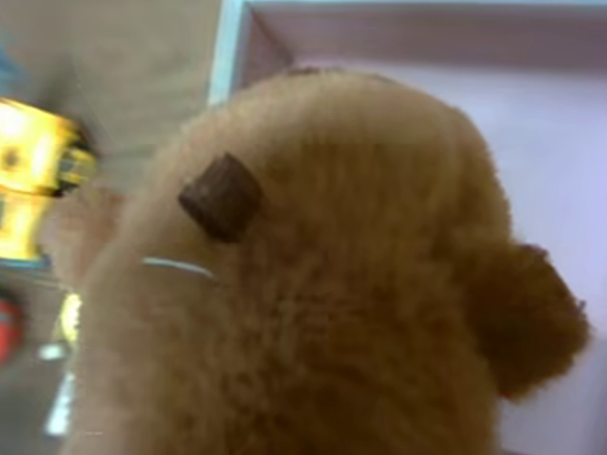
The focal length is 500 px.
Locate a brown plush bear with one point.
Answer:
[294, 302]

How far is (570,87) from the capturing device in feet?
0.823

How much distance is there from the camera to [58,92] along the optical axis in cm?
32.6

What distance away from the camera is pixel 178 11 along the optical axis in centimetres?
30.6

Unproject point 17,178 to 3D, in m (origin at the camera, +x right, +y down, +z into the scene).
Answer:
(-0.164, -0.028, 0.277)

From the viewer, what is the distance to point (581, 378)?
0.250 m

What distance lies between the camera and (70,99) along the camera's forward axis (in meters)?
0.323

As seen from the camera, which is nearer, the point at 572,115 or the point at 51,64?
the point at 572,115

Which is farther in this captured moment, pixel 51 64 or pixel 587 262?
pixel 51 64

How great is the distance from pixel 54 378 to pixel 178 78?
0.213 meters

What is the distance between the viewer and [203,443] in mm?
66

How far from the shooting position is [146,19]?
12.24 inches

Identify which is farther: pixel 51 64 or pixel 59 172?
pixel 51 64

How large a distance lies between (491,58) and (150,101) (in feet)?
0.646

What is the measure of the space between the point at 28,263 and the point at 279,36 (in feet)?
0.748

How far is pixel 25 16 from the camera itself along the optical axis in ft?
1.091

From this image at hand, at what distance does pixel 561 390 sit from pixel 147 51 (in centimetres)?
30.0

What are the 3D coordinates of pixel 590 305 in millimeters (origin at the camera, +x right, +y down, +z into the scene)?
(139, 38, 250)
